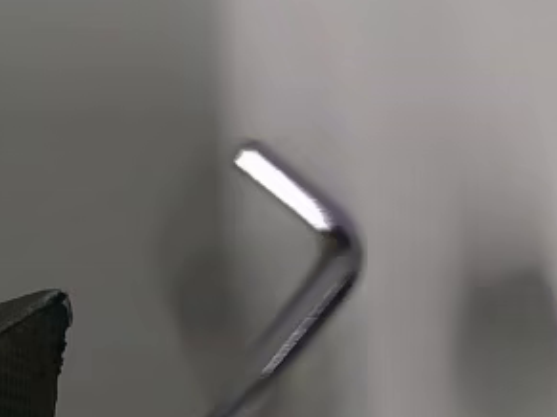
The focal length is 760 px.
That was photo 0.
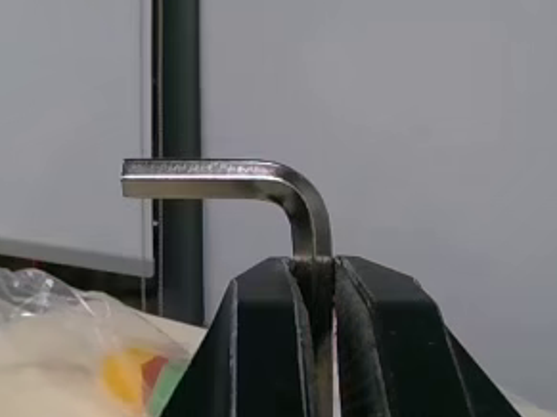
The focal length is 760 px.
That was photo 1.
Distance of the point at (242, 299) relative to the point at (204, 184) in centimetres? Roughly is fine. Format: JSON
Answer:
{"result_cm": 3}
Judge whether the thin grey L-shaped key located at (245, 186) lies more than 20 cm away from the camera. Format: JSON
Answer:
{"result": false}
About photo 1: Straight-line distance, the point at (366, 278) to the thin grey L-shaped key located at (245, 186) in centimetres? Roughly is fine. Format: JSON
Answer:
{"result_cm": 2}
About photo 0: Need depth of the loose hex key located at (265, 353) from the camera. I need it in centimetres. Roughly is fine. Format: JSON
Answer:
{"result_cm": 12}
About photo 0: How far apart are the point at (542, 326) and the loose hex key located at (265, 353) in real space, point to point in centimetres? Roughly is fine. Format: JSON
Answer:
{"result_cm": 4}
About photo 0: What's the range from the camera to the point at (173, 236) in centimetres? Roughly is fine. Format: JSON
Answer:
{"result_cm": 12}
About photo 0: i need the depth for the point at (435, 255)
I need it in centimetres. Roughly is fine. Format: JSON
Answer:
{"result_cm": 12}
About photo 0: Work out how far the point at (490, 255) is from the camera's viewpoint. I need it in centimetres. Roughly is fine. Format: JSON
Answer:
{"result_cm": 12}
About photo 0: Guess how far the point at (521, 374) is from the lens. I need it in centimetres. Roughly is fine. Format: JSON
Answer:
{"result_cm": 12}
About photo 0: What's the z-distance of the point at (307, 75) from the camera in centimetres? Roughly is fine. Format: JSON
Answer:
{"result_cm": 13}
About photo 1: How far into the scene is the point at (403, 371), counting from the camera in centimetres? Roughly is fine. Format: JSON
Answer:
{"result_cm": 7}
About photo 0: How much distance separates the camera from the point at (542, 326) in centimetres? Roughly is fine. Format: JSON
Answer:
{"result_cm": 12}
